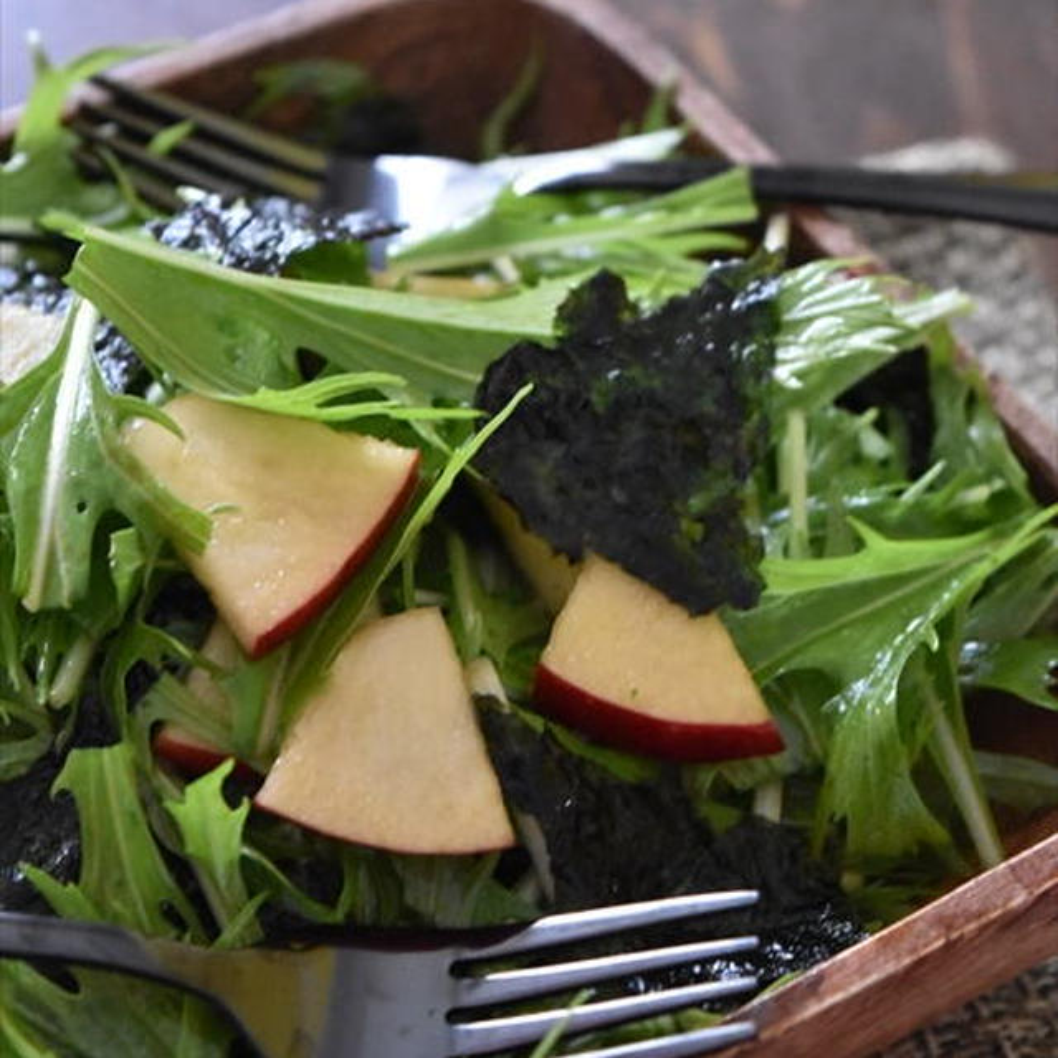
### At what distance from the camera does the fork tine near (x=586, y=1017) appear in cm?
37.8

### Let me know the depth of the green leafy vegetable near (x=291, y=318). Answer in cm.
41.6

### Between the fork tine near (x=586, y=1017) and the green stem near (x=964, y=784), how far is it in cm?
8.1

